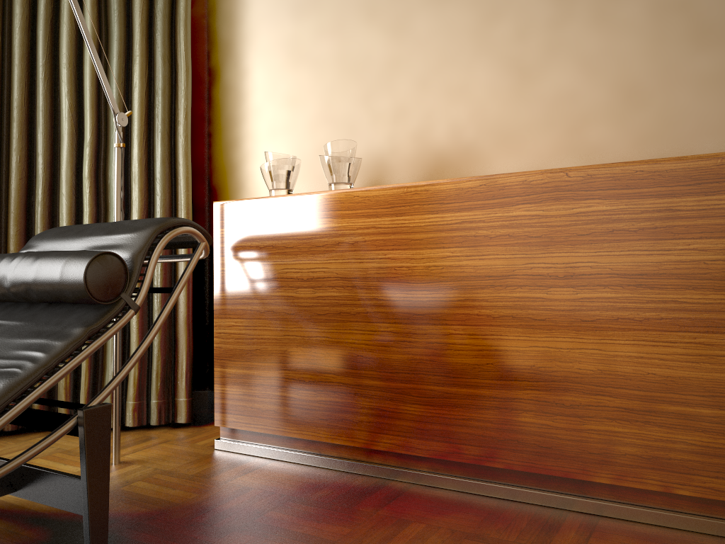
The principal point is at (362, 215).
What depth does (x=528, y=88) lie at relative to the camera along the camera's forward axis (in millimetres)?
2184

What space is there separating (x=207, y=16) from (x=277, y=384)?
1.82m

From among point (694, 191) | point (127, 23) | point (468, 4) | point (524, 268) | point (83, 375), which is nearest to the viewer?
point (694, 191)

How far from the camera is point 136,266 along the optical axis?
161cm

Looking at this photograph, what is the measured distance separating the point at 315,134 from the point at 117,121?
0.80m

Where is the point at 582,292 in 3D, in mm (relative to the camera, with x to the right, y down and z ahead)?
(574, 201, 1632)

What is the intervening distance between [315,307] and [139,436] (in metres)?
1.00

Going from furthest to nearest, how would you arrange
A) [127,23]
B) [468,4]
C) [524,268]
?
[127,23] → [468,4] → [524,268]

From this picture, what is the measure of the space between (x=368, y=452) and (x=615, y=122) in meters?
1.32

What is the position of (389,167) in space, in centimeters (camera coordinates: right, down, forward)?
(10, -19, 245)

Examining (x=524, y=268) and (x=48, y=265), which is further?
(x=524, y=268)

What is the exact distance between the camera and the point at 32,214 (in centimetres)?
266

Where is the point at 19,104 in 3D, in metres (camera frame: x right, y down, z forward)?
(-1.42, -0.46, 2.59)

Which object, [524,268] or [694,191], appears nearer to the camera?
[694,191]

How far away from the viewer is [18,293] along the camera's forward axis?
1619mm

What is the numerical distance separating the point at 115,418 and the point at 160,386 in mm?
434

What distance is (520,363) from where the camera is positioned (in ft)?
5.59

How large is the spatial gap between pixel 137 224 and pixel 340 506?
0.95 metres

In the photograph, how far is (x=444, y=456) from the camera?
5.91 ft

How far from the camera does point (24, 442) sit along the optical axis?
2.41m

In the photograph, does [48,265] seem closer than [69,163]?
Yes

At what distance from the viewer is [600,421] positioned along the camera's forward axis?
1593 millimetres

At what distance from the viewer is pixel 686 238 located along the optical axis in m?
1.52
